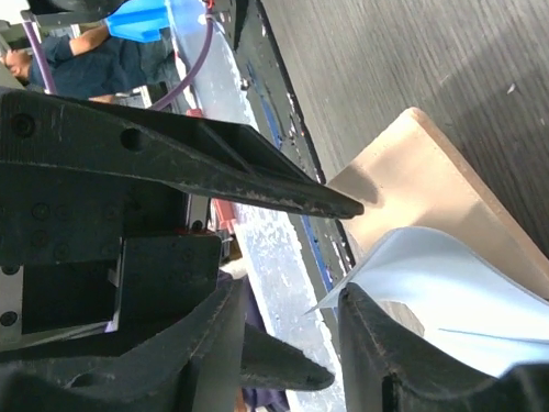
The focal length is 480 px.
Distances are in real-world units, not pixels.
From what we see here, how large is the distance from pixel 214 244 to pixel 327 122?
4.13 inches

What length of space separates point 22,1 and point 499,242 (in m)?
0.384

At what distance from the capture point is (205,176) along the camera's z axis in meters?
0.158

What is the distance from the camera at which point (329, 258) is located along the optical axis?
332 mm

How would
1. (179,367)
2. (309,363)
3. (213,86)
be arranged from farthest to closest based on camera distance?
(213,86), (309,363), (179,367)

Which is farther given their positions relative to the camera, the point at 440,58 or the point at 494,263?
the point at 440,58

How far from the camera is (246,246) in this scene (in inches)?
29.31

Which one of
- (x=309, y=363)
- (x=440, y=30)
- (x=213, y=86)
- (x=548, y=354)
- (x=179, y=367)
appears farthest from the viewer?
(x=213, y=86)

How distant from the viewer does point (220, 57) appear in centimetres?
51.9

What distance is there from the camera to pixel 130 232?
18.6 centimetres

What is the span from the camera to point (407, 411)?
0.181 ft

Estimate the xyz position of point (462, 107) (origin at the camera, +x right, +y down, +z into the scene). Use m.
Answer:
(0.059, -0.031, 0.146)

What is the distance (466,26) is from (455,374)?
0.339ft

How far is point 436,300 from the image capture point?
0.153m

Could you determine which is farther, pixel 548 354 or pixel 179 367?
pixel 548 354

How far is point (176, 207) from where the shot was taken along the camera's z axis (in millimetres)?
202

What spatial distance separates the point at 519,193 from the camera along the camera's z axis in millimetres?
131

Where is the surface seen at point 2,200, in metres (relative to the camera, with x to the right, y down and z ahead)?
(-0.086, -0.002, 0.155)

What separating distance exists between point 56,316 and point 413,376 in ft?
0.509

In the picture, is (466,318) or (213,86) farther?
(213,86)

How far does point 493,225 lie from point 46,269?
0.516ft

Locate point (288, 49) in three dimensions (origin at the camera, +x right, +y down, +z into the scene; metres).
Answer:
(0.009, -0.097, 0.301)

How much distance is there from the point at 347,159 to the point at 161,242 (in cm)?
11.3
